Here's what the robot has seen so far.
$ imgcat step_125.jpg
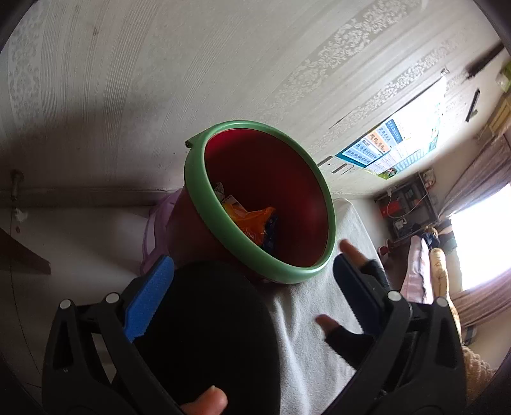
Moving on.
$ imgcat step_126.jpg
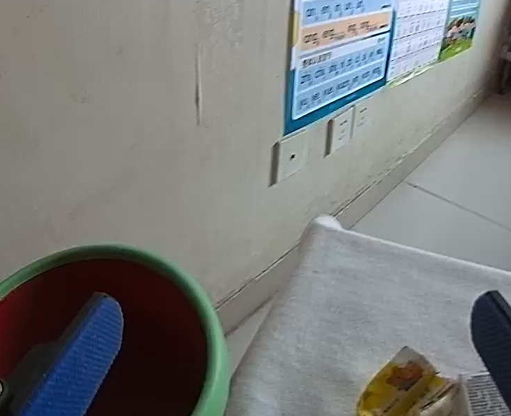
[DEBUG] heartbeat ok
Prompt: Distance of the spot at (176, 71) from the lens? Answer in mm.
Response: approximately 524 mm

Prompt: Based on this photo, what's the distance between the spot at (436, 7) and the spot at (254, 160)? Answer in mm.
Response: approximately 774 mm

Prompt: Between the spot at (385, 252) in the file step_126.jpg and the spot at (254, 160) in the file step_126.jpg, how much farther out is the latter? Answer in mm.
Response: approximately 287 mm

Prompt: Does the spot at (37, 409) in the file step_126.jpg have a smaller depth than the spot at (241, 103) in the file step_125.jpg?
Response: yes

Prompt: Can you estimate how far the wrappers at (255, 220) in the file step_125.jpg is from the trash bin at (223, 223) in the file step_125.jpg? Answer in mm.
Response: approximately 147 mm

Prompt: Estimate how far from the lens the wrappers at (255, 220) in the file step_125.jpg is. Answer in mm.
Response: approximately 314 mm

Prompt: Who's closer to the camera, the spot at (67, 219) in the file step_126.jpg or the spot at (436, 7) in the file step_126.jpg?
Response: the spot at (67, 219) in the file step_126.jpg

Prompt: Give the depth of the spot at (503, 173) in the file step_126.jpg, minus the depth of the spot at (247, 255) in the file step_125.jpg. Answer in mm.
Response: 1258 mm

